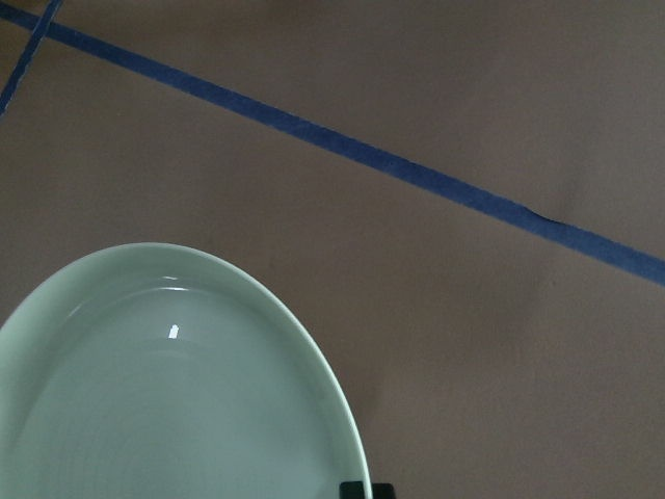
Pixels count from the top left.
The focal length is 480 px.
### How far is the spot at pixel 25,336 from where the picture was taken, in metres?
I'd say 0.202 metres.

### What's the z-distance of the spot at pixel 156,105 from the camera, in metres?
About 0.263 metres from the camera.

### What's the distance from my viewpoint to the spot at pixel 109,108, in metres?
Maybe 0.271 metres.

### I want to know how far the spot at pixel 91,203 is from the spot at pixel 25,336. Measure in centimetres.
They're about 8.8 centimetres apart.

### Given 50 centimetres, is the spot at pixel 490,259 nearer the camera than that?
yes

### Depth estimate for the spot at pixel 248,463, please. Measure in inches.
7.3 inches.

